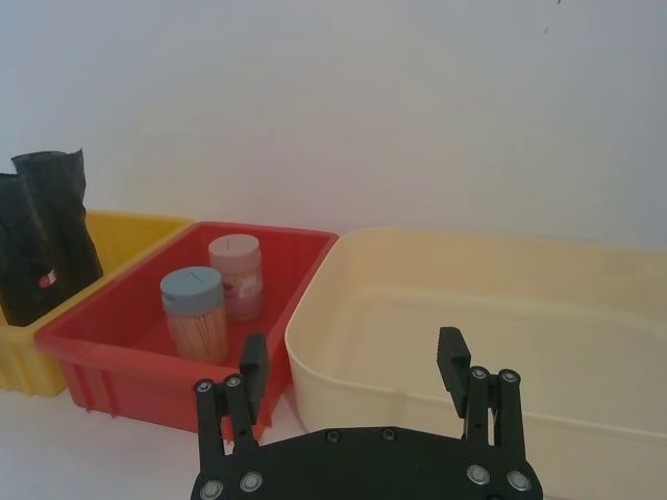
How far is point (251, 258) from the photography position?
1.297 ft

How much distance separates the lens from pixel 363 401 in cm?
23.2

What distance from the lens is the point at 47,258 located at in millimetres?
386

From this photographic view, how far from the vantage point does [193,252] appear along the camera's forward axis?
1.569ft

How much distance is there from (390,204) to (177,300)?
0.950ft

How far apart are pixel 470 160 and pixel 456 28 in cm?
14.0

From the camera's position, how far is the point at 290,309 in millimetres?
318

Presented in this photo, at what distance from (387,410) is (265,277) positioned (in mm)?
292

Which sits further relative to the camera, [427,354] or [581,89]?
[581,89]

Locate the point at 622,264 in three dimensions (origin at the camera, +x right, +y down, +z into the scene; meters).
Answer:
(0.305, 0.016, 0.429)

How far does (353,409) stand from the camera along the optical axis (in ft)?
0.78

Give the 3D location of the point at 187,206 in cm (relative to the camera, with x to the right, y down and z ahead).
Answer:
(-20.6, -6.0, 57.8)

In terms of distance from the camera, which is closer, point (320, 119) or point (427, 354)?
point (427, 354)

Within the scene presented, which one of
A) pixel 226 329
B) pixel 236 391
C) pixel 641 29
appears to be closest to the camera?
pixel 236 391

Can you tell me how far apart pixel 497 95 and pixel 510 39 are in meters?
0.06

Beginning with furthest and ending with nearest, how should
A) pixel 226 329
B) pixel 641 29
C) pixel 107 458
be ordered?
pixel 641 29 → pixel 226 329 → pixel 107 458

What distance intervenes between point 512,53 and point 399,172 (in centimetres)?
17.0

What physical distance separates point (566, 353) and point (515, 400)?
0.30 meters

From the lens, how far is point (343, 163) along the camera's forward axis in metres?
0.51

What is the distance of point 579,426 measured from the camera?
0.21 m

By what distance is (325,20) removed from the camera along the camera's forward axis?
1.457 ft

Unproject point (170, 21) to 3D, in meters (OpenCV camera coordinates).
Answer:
(-0.192, -0.268, 0.478)

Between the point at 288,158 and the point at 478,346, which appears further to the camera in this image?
the point at 288,158
